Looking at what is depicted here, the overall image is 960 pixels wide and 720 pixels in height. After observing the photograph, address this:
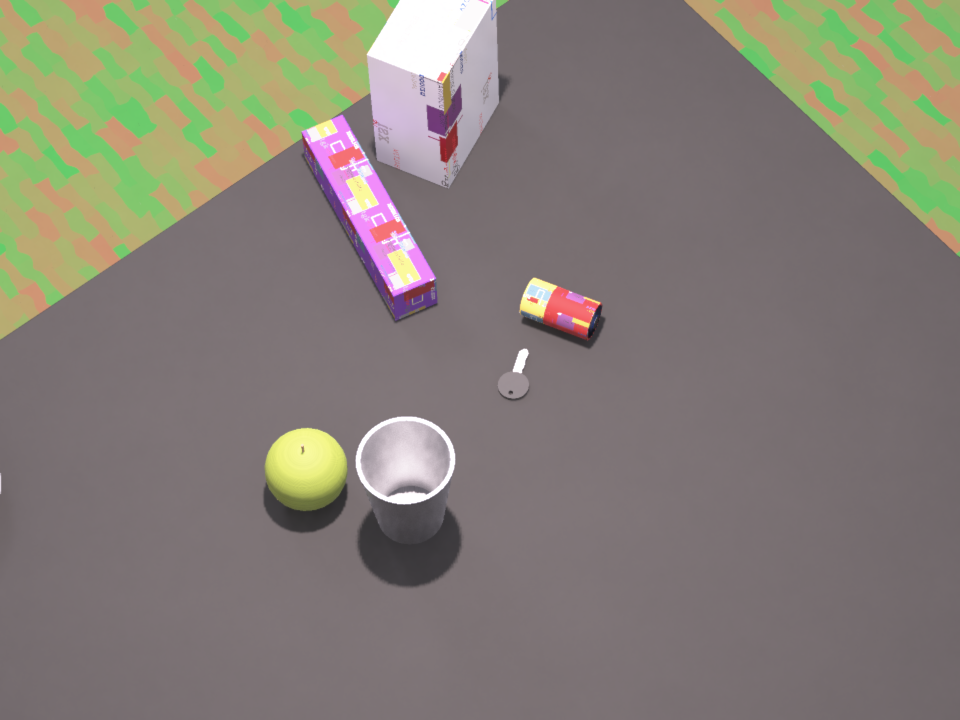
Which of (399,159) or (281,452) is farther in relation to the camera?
(399,159)

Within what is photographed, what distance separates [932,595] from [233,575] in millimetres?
553

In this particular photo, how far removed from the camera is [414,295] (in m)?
2.397

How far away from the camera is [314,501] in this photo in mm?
2293

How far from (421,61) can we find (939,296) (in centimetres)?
47.5

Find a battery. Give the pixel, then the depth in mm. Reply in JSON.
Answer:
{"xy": [560, 309], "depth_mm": 2383}

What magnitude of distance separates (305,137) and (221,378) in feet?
0.744

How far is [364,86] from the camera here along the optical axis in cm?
348.2

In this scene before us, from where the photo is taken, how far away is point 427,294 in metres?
2.406

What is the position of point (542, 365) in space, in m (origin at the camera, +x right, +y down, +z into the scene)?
(0.052, 0.005, 2.392)

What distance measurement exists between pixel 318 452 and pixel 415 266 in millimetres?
200

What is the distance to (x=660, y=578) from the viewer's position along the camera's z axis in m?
2.292

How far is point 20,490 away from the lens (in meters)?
2.344

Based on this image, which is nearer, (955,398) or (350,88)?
(955,398)

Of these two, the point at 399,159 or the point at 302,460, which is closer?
the point at 302,460

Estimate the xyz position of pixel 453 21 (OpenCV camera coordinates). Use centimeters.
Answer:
(-2.2, -27.8, 238.0)

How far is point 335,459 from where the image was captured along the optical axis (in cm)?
229.4

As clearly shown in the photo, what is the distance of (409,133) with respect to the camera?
2.437m
